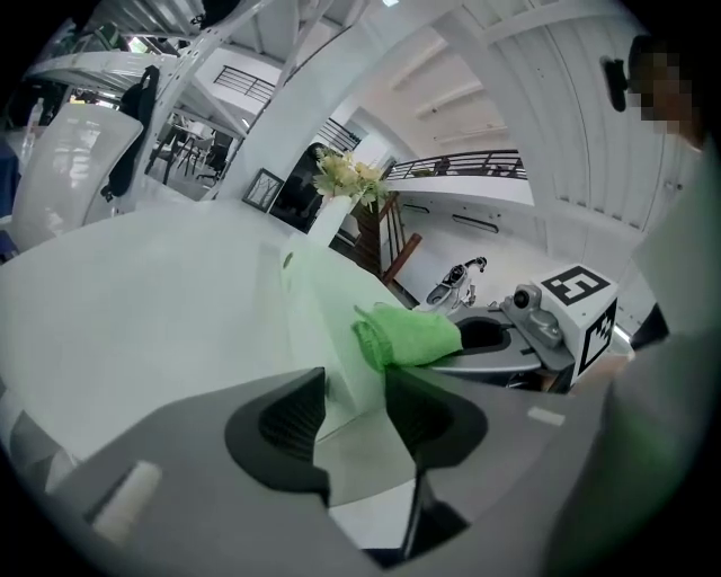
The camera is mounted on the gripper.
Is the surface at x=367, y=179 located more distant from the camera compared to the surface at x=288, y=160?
no

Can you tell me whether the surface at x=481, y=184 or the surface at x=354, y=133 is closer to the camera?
the surface at x=481, y=184

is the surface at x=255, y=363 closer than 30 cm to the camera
yes

